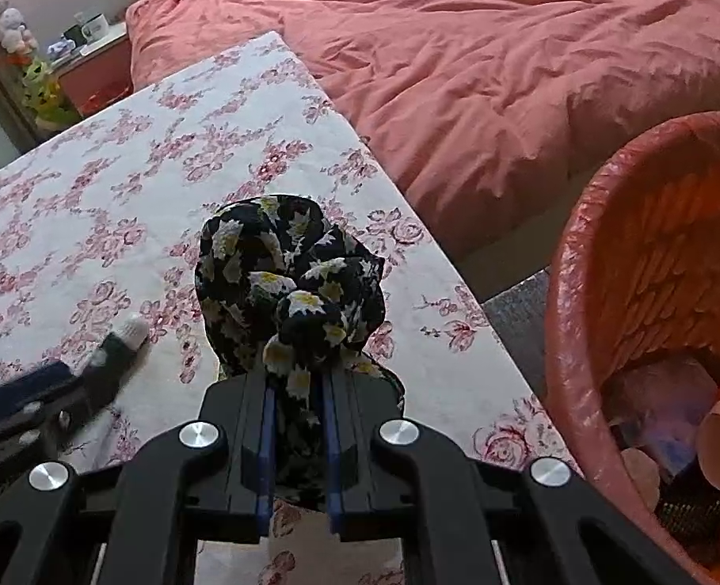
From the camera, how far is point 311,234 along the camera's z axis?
124 mm

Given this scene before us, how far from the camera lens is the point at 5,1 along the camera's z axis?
56.21 inches

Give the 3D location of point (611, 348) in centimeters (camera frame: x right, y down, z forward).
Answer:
(18.2, 4.6, 32.1)

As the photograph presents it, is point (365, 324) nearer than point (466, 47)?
Yes

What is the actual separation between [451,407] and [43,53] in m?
2.42

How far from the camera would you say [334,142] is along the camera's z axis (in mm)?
271

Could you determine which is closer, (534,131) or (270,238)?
(270,238)

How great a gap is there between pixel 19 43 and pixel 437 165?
203.8 centimetres

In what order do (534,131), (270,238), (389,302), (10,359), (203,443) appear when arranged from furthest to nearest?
(534,131) → (10,359) → (389,302) → (270,238) → (203,443)

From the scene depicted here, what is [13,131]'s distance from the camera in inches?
71.44

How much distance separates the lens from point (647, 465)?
0.30m

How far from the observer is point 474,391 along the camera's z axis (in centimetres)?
16.4

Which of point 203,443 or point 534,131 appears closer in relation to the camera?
point 203,443

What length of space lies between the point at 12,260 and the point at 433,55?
2.495 feet

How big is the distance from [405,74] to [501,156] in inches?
10.45

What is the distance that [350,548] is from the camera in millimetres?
141

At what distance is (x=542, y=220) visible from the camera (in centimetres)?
66.0

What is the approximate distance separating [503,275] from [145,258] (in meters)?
0.56

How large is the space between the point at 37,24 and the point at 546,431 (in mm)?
2491

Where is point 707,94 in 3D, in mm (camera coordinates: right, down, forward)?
(604, -299, 627)

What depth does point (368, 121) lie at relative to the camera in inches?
27.12

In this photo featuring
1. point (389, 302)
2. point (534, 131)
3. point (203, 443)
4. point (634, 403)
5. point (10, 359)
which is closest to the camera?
point (203, 443)

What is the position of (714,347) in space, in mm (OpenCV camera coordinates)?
(300, 59, 333)
